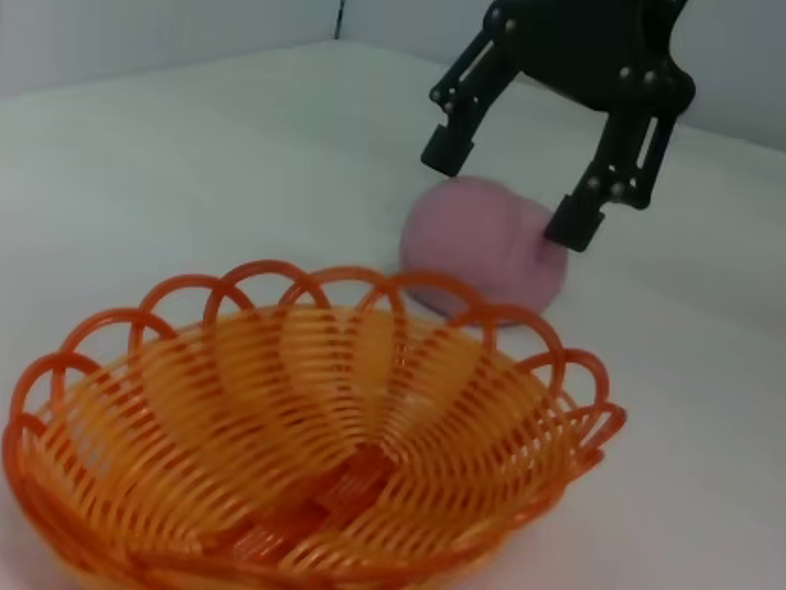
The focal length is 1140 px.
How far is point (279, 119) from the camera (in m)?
0.700
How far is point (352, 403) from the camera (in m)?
0.345
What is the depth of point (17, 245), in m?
0.458
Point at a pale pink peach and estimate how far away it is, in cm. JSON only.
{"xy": [471, 241], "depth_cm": 44.5}
